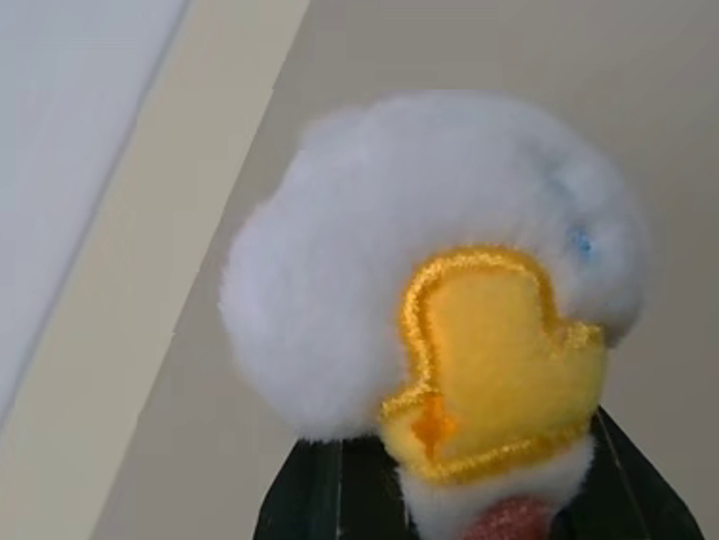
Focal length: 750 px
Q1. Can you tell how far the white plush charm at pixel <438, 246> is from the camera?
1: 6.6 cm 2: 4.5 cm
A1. 1

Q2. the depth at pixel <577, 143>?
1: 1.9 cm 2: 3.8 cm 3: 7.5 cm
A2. 3

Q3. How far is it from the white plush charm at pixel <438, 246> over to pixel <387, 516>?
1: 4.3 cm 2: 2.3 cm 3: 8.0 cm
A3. 2

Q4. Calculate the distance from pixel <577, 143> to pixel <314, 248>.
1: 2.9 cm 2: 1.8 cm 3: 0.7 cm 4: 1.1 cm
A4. 1

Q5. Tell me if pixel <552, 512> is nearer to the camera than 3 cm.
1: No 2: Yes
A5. 1

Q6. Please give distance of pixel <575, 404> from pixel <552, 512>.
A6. 1.0 cm

